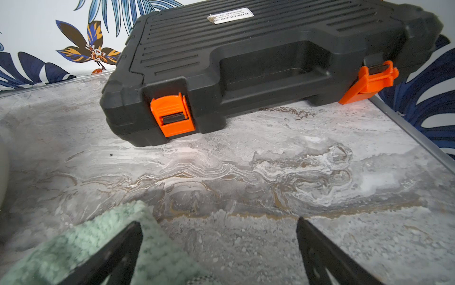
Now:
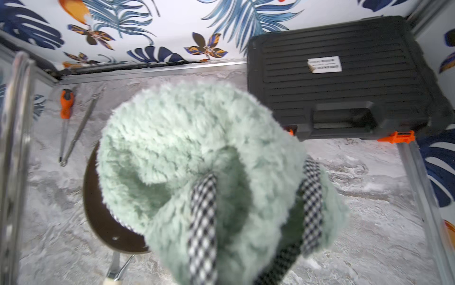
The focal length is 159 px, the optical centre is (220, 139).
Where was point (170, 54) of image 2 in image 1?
[43, 65]
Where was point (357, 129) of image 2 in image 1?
[302, 76]
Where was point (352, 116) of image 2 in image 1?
[289, 65]
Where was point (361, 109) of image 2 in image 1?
[296, 48]
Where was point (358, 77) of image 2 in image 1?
[278, 15]
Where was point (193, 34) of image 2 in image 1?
[59, 24]
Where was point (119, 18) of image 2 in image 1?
out of view
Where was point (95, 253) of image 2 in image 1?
out of view
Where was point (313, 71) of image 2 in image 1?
[215, 22]
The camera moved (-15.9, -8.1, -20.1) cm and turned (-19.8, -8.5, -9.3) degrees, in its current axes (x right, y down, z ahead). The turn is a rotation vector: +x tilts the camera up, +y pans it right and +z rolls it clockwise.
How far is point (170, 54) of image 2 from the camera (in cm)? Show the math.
In image 1: (43, 65)
Lens distortion: small, but non-square pixels can throw off triangulation
Depth by eye ≈ 54.9 cm
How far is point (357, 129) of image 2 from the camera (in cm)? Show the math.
In image 1: (302, 76)
Lens distortion: small
With the camera's turn undone = (302, 76) rotated by (19.8, 8.5, 9.3) degrees = (378, 9)
Shift in y = 9 − 129 = -120 px
Pixels from centre = 9 − 139 = -130 px
Depth = (focal length × move down − pixels from centre × move ahead) / shift = (159 × (-8.1) − (-130) × (-20.1)) / (-120) = (-1287.9 − 2613) / (-120) = -3900.9 / (-120) = 32.5 cm
